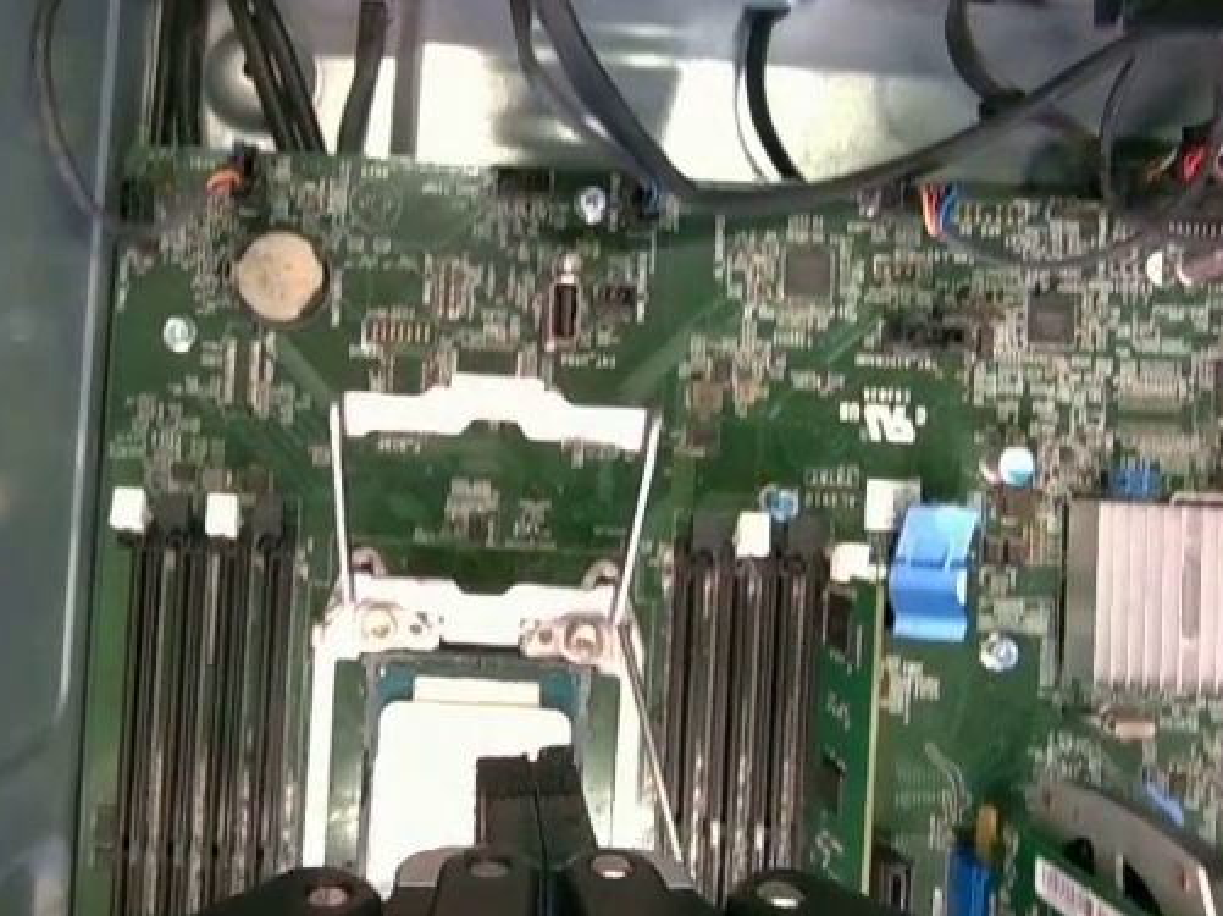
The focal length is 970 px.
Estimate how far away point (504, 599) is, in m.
0.217
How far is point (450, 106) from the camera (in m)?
0.243
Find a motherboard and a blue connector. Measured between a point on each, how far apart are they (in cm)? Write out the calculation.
Motherboard: pixel (828, 523), depth ≈ 22.4 cm
Blue connector: pixel (931, 563), depth ≈ 22.0 cm
Offset across the image ≈ 2.4 cm
Depth offset = 22.4 − 22.0 = 0.4 cm
Straight-line distance = √(offset across the image² + depth offset²) = √(2.4² + 0.4²) = 2.4 cm
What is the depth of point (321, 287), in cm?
22.1
